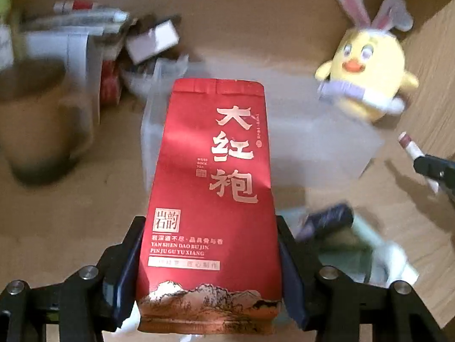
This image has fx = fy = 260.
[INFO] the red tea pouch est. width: 2.1 inches.
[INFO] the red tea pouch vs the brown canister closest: The red tea pouch.
